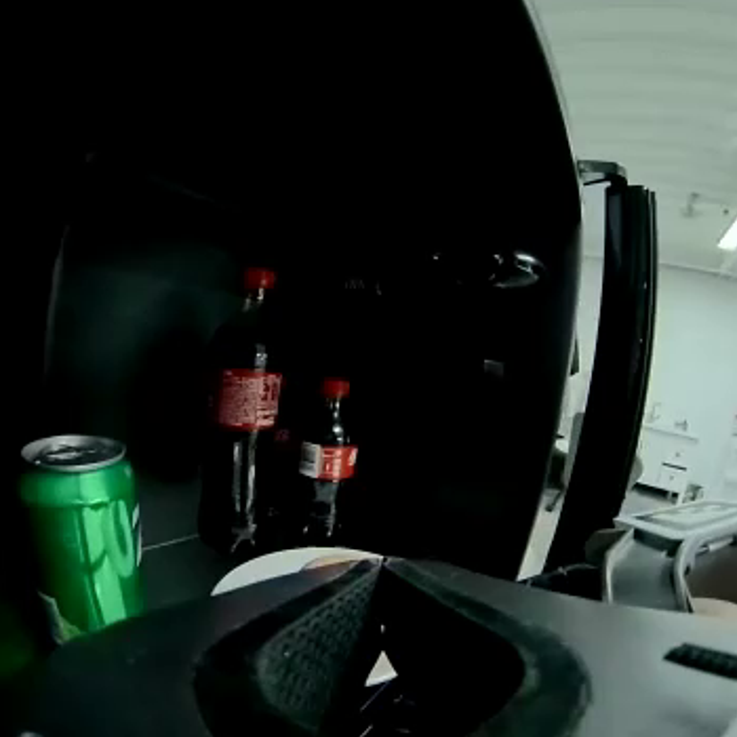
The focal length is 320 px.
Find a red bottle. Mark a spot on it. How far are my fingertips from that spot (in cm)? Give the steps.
Where the fingertips would meet: pixel (402, 553), depth ~ 11.0 cm
Red bottle: pixel (245, 382), depth ~ 22.6 cm
Forward = object depth - fingertip depth = 22.6 - 11.0 = 11.6 cm
Right of the fingertips ~ -10.8 cm
Down from the fingertips ~ -7.2 cm
Total distance = sqrt(forward**2 + right**2 + down**2) = sqrt(11.6**2 + (-10.8)**2 + (-7.2)**2) = 17.4 cm
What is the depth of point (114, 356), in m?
0.237
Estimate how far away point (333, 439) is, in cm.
29.5
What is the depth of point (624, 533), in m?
0.126
